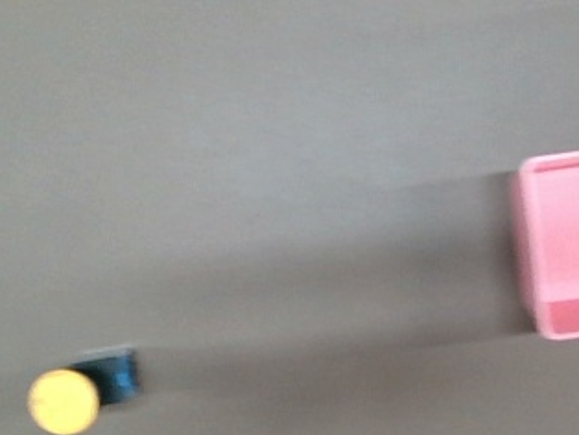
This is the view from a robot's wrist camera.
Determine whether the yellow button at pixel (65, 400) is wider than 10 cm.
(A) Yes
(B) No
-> (B) No
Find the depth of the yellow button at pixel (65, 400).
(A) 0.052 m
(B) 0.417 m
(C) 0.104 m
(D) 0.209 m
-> (B) 0.417 m
